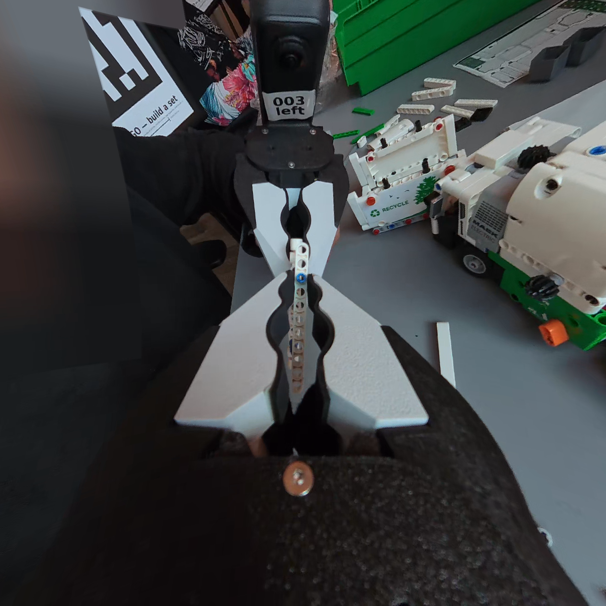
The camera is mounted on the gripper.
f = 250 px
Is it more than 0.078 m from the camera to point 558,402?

Yes

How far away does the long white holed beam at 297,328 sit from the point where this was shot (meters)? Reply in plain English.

Measured from the camera, the long white holed beam at 297,328 is 0.146 m away.

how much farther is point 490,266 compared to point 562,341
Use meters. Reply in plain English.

Relative to point 562,341, point 490,266 is further back by 0.034 m.

